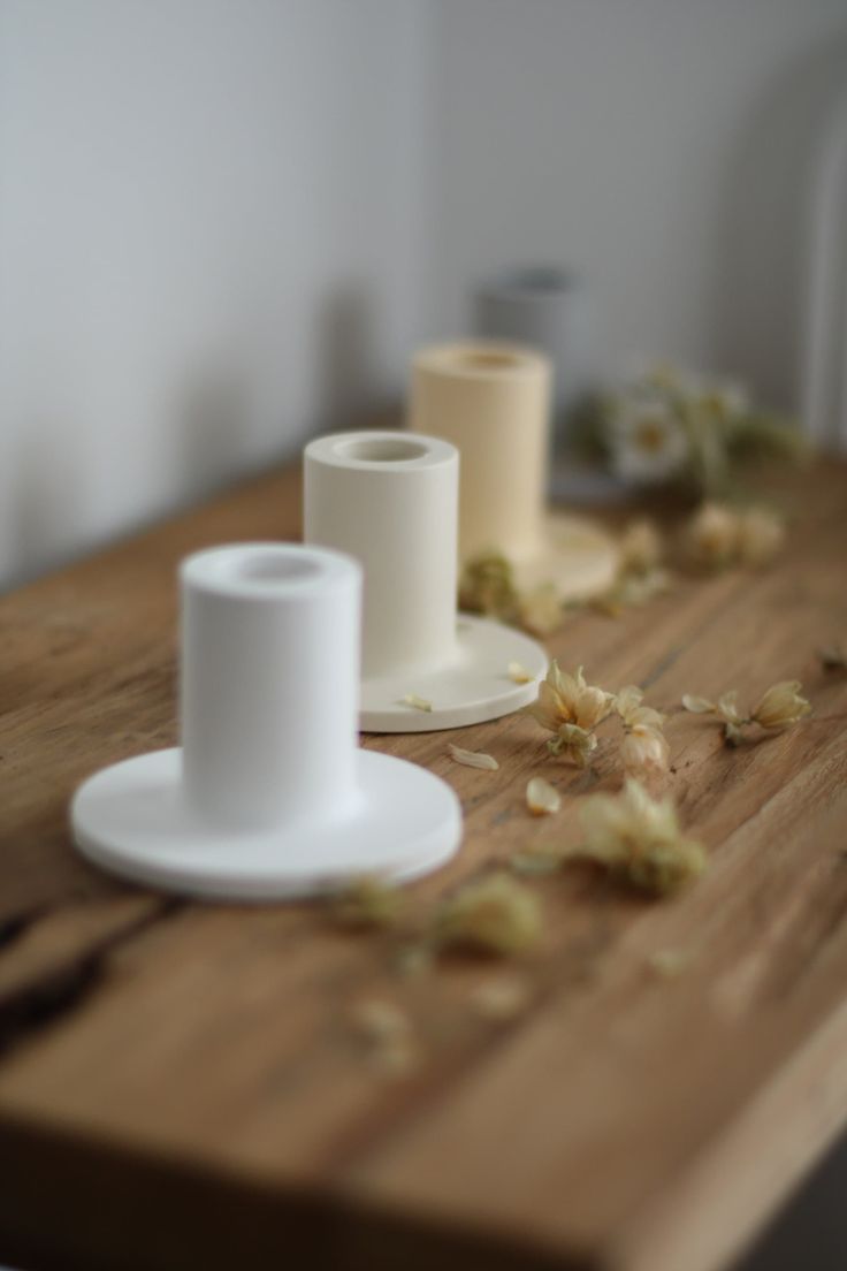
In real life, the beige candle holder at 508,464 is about 3.5 inches long.
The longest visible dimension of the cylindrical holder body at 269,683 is 2.5 inches.
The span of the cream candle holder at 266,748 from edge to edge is 3.2 inches.
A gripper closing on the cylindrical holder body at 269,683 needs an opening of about 1.5 inches.
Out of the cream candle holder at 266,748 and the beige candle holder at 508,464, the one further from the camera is the beige candle holder.
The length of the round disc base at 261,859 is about 3.4 inches.
